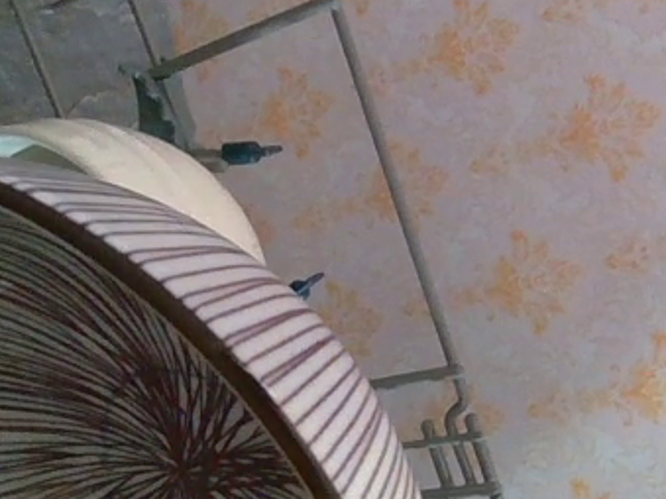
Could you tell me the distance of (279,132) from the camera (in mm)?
508

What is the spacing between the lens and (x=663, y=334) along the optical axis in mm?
389

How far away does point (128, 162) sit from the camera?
216 millimetres

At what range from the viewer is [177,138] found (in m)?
0.312

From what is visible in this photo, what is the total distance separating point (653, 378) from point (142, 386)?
335mm

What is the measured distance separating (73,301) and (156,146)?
12.1 cm

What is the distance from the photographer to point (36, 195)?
0.229 ft

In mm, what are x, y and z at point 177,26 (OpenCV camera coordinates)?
(-105, -153, 548)

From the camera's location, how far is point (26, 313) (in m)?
0.122

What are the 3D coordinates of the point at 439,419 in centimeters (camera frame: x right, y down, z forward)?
(6.4, 10.1, 45.1)

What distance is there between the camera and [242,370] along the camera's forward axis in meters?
0.064

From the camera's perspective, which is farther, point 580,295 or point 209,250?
point 580,295

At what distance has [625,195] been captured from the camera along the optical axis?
1.310 feet

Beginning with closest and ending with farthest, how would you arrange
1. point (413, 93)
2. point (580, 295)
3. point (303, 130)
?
1. point (580, 295)
2. point (413, 93)
3. point (303, 130)

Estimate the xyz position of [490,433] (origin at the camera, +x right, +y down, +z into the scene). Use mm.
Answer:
(92, 107, 436)

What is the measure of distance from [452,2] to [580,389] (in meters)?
0.235

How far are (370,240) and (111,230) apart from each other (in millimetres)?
408

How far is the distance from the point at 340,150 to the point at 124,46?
0.137 metres

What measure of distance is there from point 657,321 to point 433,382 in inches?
5.31

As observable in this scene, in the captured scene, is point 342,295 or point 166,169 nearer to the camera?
point 166,169

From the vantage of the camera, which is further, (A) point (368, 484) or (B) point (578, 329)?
(B) point (578, 329)

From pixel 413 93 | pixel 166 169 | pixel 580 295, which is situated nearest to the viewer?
pixel 166 169

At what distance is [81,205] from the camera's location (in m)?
0.071
